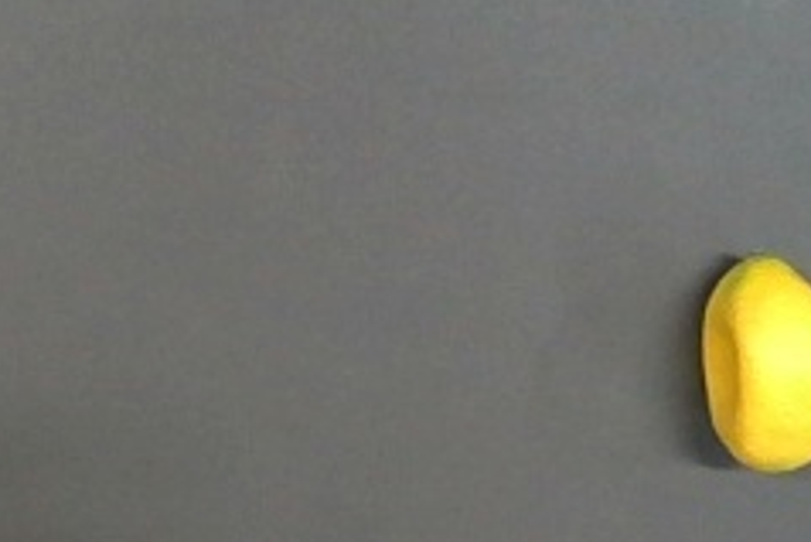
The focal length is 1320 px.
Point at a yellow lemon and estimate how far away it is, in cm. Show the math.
Position in the image: (768, 318)
Edges: (768, 257), (768, 472)
Apparent span = 472 − 257 = 215 px
Physical span ≈ 8.2 cm
Depth = focal length × physical span / apparent span = 1320 × 8.2 / 215 = 50.3 cm
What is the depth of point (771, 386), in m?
0.490
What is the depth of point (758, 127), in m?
0.517
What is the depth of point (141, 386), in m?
0.550
